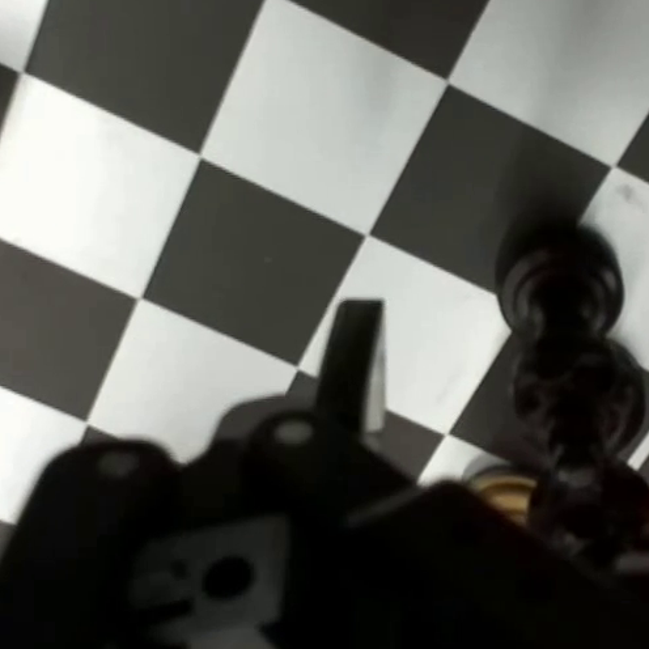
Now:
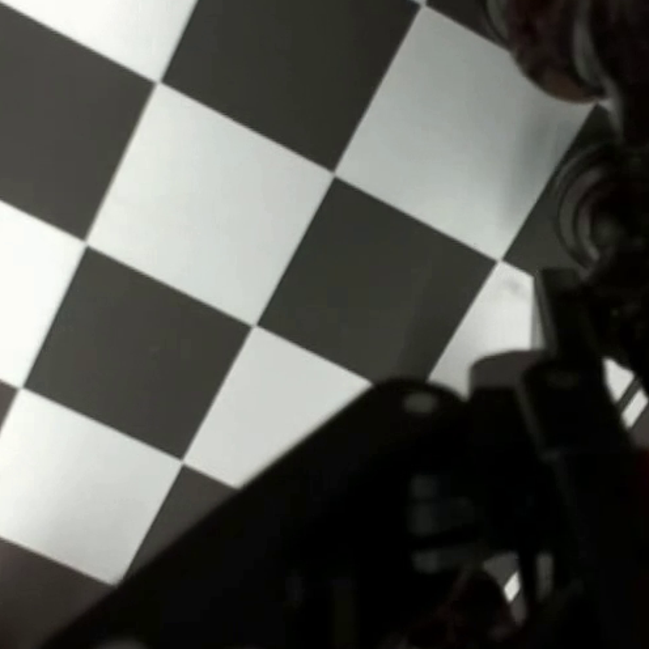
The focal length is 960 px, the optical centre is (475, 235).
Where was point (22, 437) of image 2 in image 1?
[143, 346]
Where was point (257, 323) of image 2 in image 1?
[369, 233]
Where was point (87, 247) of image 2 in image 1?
[201, 160]
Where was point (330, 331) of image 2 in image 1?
[440, 240]
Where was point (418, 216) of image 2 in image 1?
[531, 123]
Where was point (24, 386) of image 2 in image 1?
[143, 297]
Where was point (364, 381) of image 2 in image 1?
[477, 288]
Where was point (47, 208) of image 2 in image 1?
[161, 122]
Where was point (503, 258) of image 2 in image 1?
[617, 164]
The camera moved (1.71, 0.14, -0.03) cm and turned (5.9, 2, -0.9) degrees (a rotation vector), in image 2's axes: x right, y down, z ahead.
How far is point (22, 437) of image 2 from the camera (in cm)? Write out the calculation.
Match in image 1: (143, 346)
Lens distortion: small
Corrected for the turn = (143, 346) rotated by (-5.9, -2, 0.9) degrees = (96, 444)
Disparity in x = 96 - 22 = 74 px
Pixels from centre = 96 - 475 = -379 px
Depth = (focal length · move right - pixels from centre · move ahead) / disparity = (960 · 1.71 - (-379) · (-0.03)) / 74 = (1641.6 - 11.37) / 74 = 1630.23 / 74 = 22.0 cm
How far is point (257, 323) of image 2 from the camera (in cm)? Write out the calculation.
Match in image 1: (369, 233)
Lens distortion: small
Corrected for the turn = (369, 233) rotated by (-5.9, -2, 0.9) degrees = (334, 330)
Disparity in x = 334 - 257 = 77 px
Pixels from centre = 334 - 475 = -141 px
Depth = (focal length · move right - pixels from centre · move ahead) / disparity = (960 · 1.71 - (-141) · (-0.03)) / 77 = (1641.6 - 4.23) / 77 = 1637.37 / 77 = 21.3 cm
